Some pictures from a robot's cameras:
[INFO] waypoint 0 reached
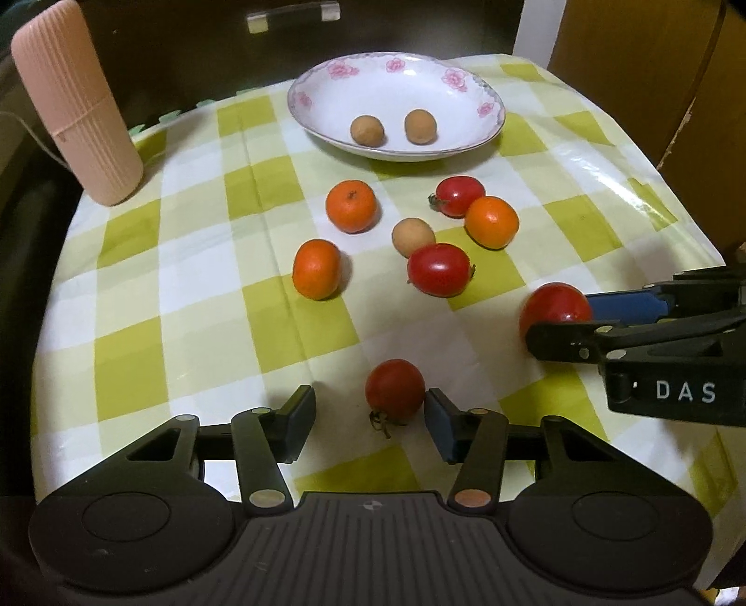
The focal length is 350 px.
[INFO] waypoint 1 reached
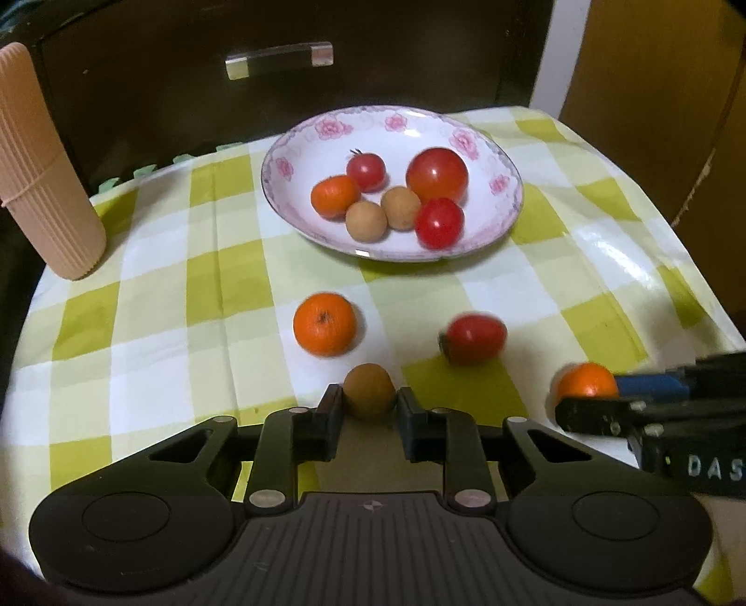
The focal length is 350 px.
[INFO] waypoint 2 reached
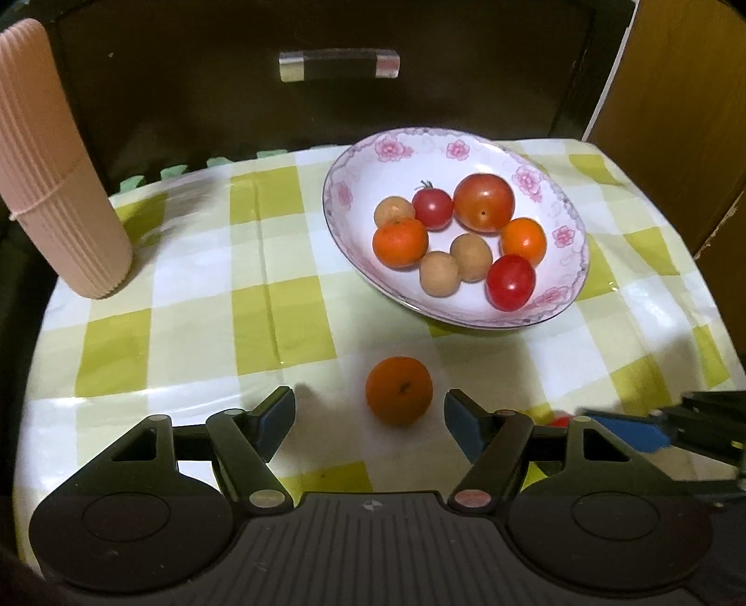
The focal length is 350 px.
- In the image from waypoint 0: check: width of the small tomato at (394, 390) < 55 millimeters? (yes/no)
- yes
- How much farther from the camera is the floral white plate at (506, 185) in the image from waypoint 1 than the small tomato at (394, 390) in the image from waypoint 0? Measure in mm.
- 72 millimeters
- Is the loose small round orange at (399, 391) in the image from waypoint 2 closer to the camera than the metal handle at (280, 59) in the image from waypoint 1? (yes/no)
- yes
